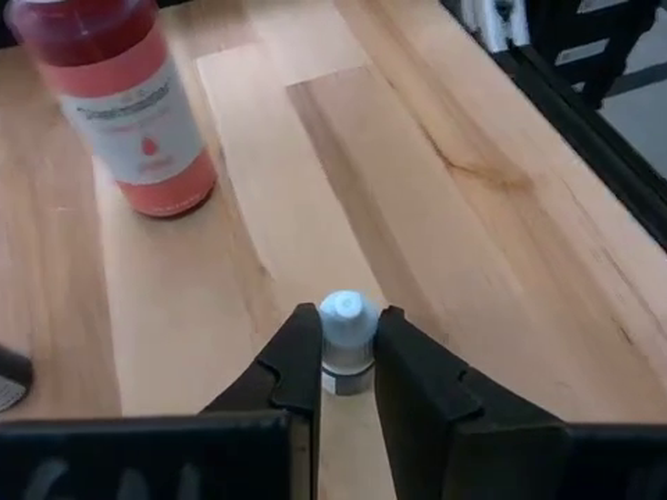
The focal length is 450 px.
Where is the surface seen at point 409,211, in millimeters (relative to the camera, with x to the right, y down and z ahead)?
(28, -14, 171)

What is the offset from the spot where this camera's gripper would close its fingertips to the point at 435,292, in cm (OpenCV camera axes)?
(2.8, -0.6, 4.3)

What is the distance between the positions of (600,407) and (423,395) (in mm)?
94

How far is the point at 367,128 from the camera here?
0.195m

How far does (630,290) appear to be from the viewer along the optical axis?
0.491ft

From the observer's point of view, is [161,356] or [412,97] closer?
[161,356]

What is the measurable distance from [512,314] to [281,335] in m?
0.091

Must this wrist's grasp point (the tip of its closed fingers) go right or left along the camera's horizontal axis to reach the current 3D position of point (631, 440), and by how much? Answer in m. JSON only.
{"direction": "right", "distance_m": 0.017}

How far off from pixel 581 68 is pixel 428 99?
0.262 m

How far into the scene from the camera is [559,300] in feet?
0.489

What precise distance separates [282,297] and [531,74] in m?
0.153

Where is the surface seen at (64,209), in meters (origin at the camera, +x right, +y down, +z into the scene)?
(-0.109, -0.017, 0.178)

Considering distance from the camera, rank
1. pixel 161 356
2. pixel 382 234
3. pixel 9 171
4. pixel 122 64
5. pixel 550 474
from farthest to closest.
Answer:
pixel 9 171 > pixel 382 234 > pixel 161 356 > pixel 122 64 > pixel 550 474

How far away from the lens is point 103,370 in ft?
0.466

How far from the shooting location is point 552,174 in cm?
17.7

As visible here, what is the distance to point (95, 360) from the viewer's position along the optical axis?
0.144 m

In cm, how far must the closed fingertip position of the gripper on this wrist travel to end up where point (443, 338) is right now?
4.5

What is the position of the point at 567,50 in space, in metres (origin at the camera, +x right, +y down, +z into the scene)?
(0.188, -0.160, 0.367)

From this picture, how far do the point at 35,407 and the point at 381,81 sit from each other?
0.188m

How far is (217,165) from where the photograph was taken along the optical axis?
18.7cm

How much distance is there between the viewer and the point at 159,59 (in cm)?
12.8

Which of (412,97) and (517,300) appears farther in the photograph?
(412,97)

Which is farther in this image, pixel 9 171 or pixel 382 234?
pixel 9 171

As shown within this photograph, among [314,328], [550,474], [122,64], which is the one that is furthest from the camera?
[122,64]

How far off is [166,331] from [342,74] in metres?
0.143

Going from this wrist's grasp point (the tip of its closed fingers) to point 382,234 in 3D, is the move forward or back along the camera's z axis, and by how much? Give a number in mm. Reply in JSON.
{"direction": "forward", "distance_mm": 56}

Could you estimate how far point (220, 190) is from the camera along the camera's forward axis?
0.180m
